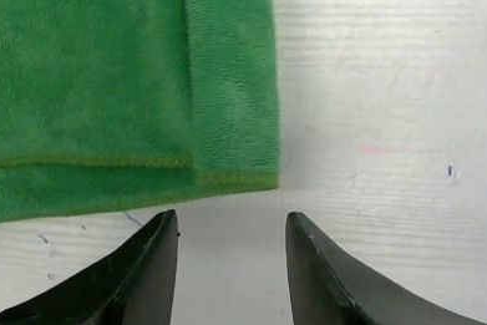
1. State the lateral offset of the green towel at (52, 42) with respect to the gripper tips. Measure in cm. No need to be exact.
7cm to the left, approximately.
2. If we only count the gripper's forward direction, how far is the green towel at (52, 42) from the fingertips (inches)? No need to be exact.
About 3in along the axis.
